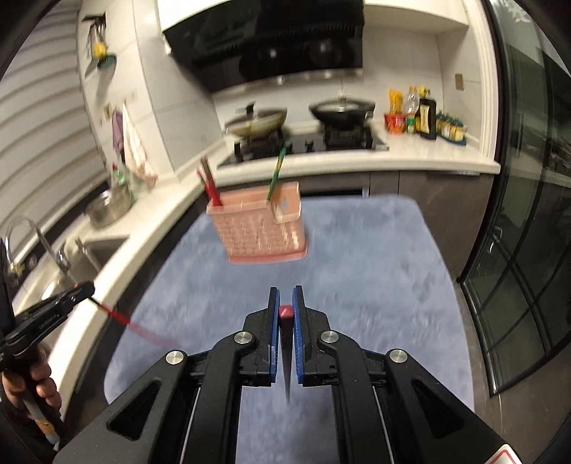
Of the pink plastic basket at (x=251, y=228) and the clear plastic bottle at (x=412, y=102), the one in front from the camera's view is the pink plastic basket.
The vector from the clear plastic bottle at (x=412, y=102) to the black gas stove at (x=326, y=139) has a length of 59.8 cm.
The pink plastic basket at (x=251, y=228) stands 14.4 cm high.
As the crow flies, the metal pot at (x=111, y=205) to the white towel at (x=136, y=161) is 22.3 cm.
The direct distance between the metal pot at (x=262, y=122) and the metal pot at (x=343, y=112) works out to 35.8 cm.
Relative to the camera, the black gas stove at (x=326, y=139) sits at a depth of 96.0 cm.
